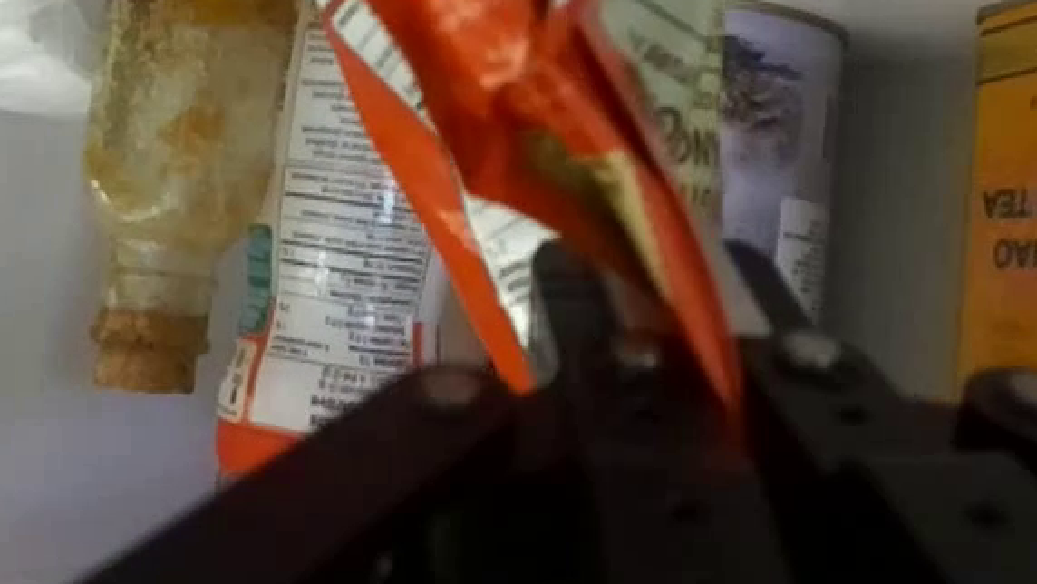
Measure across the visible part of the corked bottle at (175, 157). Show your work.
Real size ≈ 4.8 cm
Endpoints: (85, 144), (272, 171)
Size in pixels = √((272 − 85)² + (171 − 144)²) = 189 px
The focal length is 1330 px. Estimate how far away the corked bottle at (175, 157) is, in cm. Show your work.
Distance = focal length × real size ÷ size in pixels = 1330 × 4.8 ÷ 189 = 33.8 cm
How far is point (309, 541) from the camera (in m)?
0.101
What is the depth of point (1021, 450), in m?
0.117
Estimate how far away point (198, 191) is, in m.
0.333
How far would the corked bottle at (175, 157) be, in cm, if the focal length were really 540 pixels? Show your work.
Distance = focal length × real size ÷ size in pixels = 540 × 4.8 ÷ 189 = 13.7 cm
